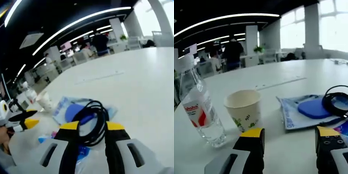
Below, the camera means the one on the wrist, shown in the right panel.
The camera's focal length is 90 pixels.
What's the range from the camera to the paper cup near 243,108 in cm? Use a full sentence. -> The paper cup near 243,108 is at a depth of 14.5 cm.
If I'm looking through this camera, how far away is the point at 214,57 in cm? Use a full sentence. -> The image puts the point at 214,57 at a depth of 230.9 cm.
Depth to the point at 262,67, please. Measure in cm. Use a full sentence. -> The depth at the point at 262,67 is 82.0 cm.
Is the point at 295,163 out past 20 cm from the camera? -> No
Which of the two, the point at 297,109 or the point at 276,148, is further from the camera? Use a full sentence. -> When the point at 297,109 and the point at 276,148 are compared by camera distance, the farther is the point at 297,109.
How far does the camera sit from the point at 285,33 in cm? Use a full sentence. -> The point at 285,33 lies at roughly 365.2 cm from the camera.
